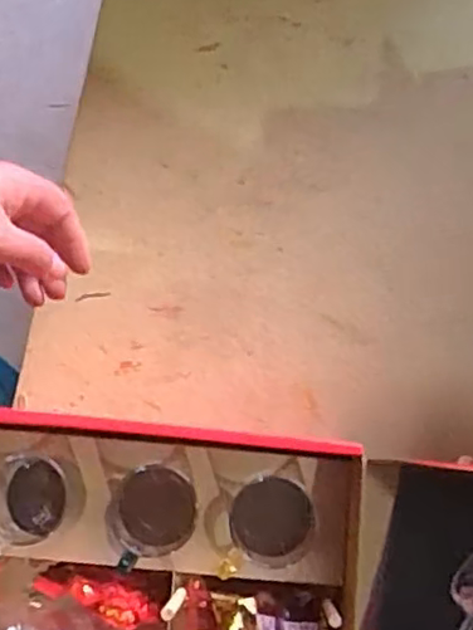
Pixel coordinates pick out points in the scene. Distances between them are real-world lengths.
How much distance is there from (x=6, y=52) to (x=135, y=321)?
99.6cm

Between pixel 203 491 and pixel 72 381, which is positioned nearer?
pixel 203 491

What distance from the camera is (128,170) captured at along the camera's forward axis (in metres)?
0.657

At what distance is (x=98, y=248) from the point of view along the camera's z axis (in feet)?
2.103

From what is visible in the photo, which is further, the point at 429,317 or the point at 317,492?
the point at 429,317

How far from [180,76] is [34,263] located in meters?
0.281

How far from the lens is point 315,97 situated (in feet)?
2.167

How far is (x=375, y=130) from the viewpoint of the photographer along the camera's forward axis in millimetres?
650

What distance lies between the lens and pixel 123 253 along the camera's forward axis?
64.1 centimetres

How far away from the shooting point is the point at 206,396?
626 millimetres

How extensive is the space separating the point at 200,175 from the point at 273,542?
1.016 feet

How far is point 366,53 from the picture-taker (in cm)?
66.1

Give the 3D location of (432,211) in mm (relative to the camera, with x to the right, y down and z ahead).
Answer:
(167, -88, 631)

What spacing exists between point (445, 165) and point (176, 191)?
23.3 centimetres

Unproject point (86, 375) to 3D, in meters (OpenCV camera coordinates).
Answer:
(-0.124, 0.050, 0.631)

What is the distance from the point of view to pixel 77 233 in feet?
1.647

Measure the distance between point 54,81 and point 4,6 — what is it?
197 millimetres

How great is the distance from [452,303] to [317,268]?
11.7 cm

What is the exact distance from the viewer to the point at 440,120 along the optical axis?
64.3cm

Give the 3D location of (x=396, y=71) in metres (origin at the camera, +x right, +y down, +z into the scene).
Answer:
(0.143, -0.218, 0.657)

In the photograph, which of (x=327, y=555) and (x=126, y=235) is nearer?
(x=327, y=555)
